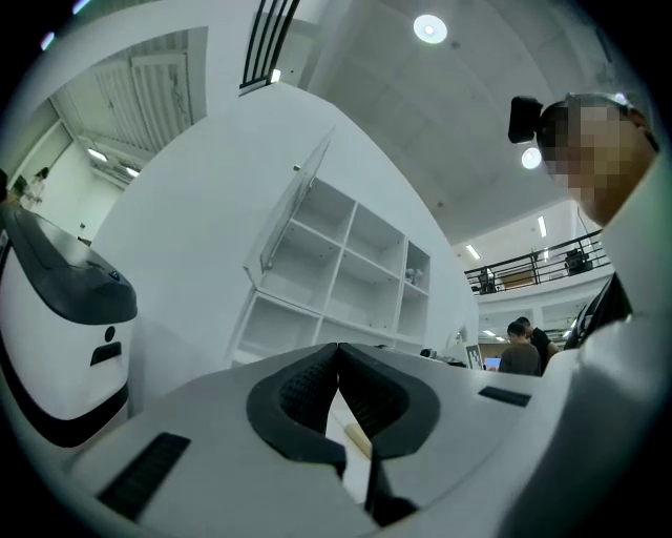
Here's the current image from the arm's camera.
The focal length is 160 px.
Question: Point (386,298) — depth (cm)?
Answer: 94

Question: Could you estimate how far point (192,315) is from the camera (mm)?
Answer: 602

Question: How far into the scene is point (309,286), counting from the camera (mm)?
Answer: 891

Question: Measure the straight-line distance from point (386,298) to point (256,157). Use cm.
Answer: 134

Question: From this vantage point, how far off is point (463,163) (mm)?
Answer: 3472

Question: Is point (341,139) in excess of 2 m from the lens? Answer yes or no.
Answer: no

